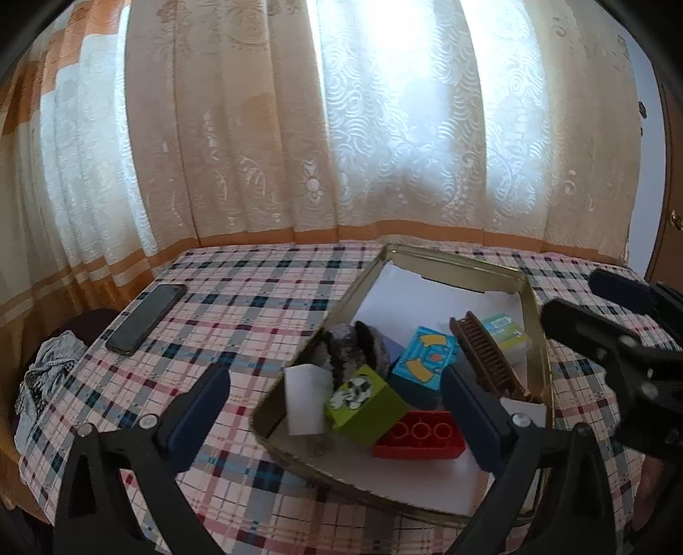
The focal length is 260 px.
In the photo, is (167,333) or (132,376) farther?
(167,333)

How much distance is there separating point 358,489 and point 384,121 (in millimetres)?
479

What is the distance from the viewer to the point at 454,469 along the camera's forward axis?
140mm

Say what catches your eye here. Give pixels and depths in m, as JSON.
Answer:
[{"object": "shallow gold-coloured metal tray", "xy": [453, 267], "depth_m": 0.315}, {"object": "dark phone", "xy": [147, 318], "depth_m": 0.312}, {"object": "plaid tablecloth", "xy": [256, 308], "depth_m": 0.333}, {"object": "red studded building brick", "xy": [421, 440], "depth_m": 0.146}]

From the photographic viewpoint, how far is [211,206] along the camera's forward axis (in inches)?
18.52

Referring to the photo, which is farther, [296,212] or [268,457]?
[296,212]

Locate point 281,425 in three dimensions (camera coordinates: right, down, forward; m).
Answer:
(-0.040, 0.101, 0.178)

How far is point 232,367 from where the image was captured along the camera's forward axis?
0.25 meters

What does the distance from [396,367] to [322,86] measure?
0.40m

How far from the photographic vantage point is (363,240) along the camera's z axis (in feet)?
1.56

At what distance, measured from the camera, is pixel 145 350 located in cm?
26.8

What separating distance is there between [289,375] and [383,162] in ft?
1.28

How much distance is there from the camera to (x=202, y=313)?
0.33 metres

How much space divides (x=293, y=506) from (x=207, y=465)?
77 millimetres

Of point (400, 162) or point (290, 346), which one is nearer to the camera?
point (290, 346)

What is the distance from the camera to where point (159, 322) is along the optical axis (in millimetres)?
315

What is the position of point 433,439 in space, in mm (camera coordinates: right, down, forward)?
(67, 100, 147)

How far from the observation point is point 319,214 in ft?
1.50
